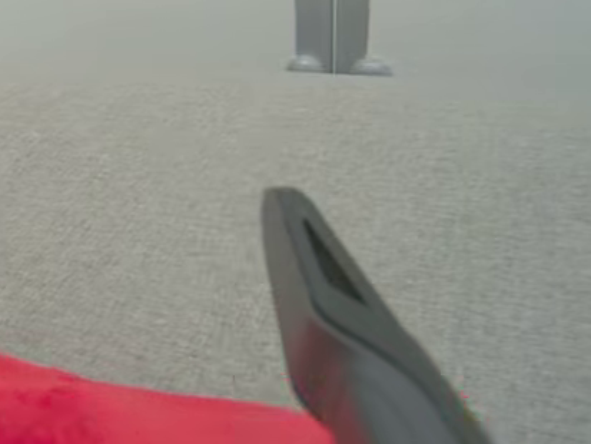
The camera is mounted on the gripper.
pixel 166,85 camera distance (centimetres): 42.4
pixel 495,224 camera distance (centimetres): 30.7
pixel 183,368 camera distance (centimetres): 24.5
pixel 305,60 camera distance (centimetres): 76.3
pixel 133,333 camera distance (centimetres): 25.6
pixel 368,214 camera distance (centimetres): 31.2
measured depth of pixel 55,348 (centimetres): 25.0
point-to-point distance pixel 368,214–pixel 166,85 (centimetres): 17.2
